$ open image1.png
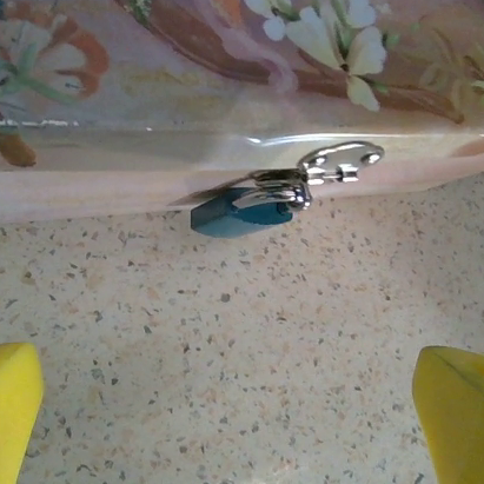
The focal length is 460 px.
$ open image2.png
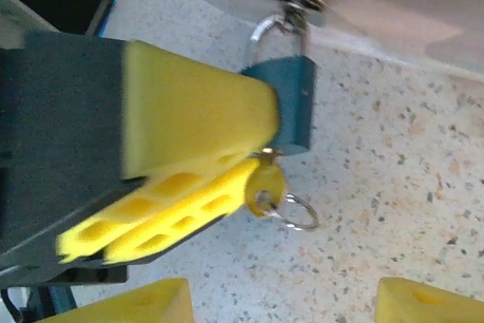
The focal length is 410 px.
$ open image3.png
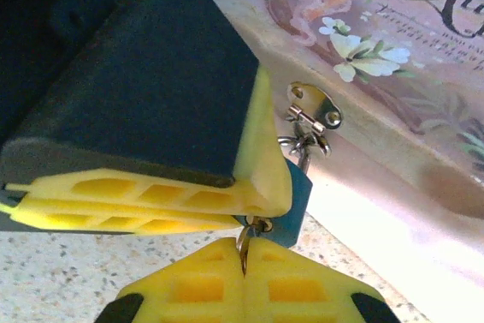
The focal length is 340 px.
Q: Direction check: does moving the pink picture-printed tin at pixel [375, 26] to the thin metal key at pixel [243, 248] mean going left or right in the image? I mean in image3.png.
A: left
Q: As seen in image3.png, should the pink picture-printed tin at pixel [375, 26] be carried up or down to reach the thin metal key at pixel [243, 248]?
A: down
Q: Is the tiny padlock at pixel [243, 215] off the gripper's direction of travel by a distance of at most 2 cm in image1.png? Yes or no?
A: Yes.
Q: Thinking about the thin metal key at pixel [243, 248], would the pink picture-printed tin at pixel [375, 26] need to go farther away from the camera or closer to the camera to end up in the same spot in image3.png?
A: closer
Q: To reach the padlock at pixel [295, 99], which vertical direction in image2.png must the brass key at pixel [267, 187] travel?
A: up
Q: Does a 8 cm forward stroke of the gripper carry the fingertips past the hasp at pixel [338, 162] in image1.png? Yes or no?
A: Yes.
